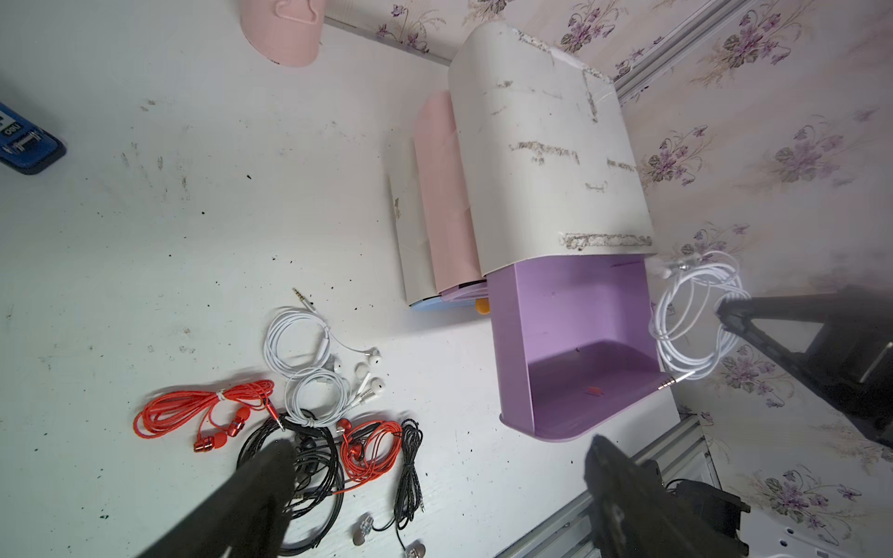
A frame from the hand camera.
- In image terms, is the purple drawer at (x=579, y=314) left of the end effector? Yes or no?
= No.
- gripper pushed 100 millimeters where it points... still short of the purple drawer at (x=579, y=314)? Yes or no?
= Yes.
